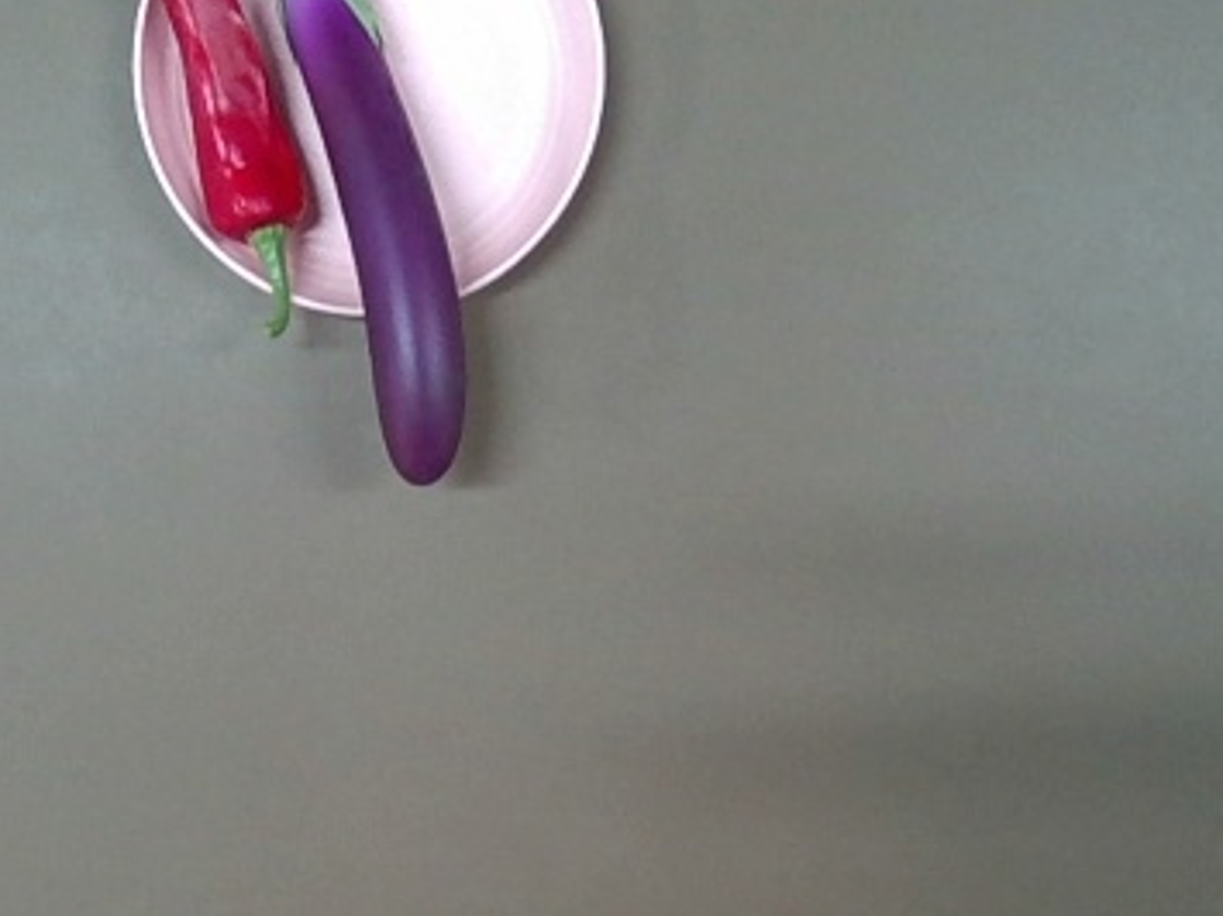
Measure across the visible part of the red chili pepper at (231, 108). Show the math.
Real size ≈ 3.5 cm
Endpoints: (192, 118), (276, 98)
Size in the image = √((276 − 192)² + (118 − 98)²) = 86 px
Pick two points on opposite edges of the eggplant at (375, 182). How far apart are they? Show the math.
Real size ≈ 3.7 cm
Endpoints: (334, 192), (425, 170)
Size in the image = √((425 − 334)² + (192 − 170)²) = 94 px
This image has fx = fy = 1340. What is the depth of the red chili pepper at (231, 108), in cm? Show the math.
Distance from the camera = focal length × real size / size in the image = 1340 × 3.5 / 86 = 54.5 cm
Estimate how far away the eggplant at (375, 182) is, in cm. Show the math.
Distance from the camera = focal length × real size / size in the image = 1340 × 3.7 / 94 = 52.7 cm
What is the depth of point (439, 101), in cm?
57.8
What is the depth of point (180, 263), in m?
0.60
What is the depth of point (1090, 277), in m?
0.58
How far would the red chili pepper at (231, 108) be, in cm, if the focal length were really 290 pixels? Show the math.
Distance from the camera = focal length × real size / size in the image = 290 × 3.5 / 86 = 11.8 cm
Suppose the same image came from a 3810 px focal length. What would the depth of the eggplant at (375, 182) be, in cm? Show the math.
Distance from the camera = focal length × real size / size in the image = 3810 × 3.7 / 94 = 150.0 cm
